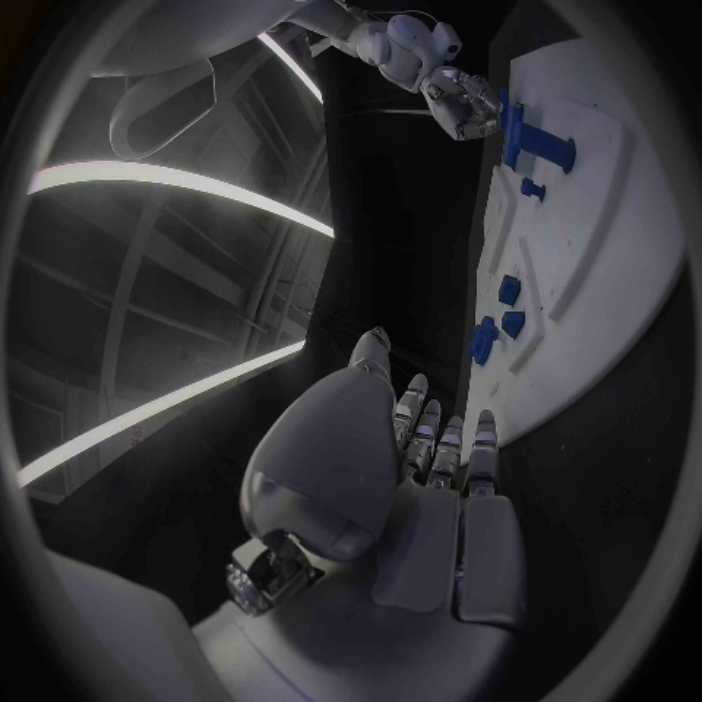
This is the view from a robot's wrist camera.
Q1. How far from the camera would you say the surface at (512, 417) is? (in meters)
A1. approximately 0.12 meters

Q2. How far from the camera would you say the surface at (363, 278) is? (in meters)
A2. approximately 1.45 meters

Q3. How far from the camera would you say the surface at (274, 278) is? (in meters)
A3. approximately 2.22 meters

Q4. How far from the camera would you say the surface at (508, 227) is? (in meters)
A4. approximately 0.19 meters

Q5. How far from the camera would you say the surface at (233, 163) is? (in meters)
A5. approximately 1.46 meters

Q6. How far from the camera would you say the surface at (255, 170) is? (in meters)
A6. approximately 1.70 meters

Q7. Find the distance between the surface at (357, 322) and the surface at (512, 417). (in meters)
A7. approximately 1.31 meters

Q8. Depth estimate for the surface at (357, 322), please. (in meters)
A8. approximately 1.41 meters

